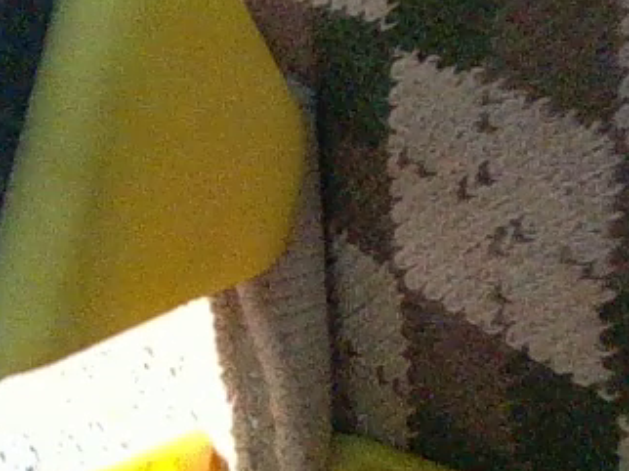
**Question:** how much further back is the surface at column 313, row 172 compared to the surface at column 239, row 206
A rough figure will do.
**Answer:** Relative to the surface at column 239, row 206, the surface at column 313, row 172 is further back by 2 centimetres.

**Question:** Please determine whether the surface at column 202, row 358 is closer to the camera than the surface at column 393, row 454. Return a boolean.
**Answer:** false

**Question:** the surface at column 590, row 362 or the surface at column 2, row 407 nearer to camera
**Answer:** For the surface at column 590, row 362 versus the surface at column 2, row 407, closer to the camera is the surface at column 590, row 362.

